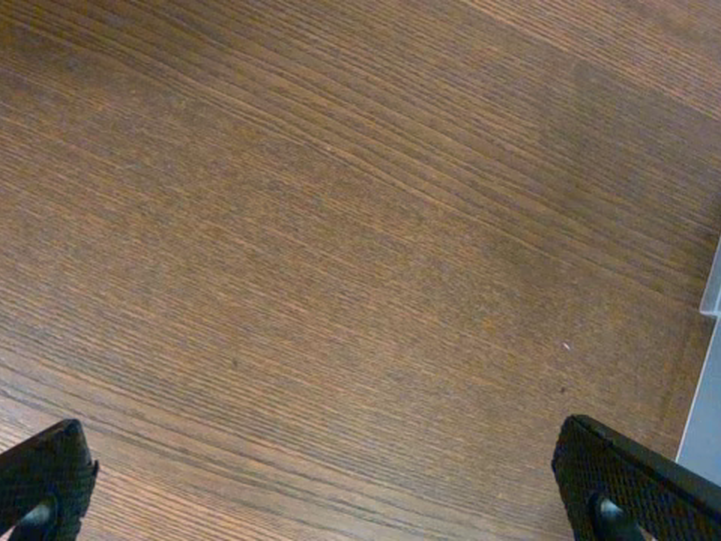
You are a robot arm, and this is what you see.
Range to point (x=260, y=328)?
23.2cm.
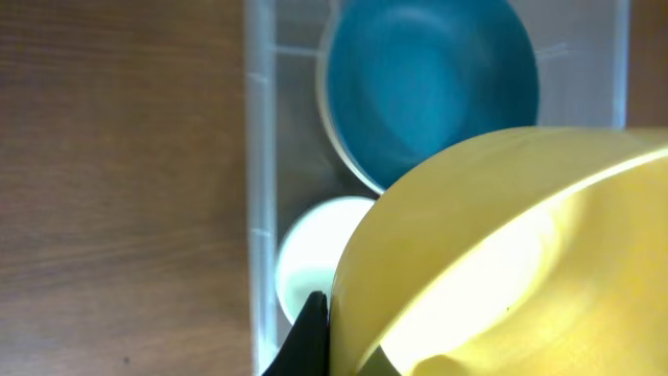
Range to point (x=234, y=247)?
30.5cm.
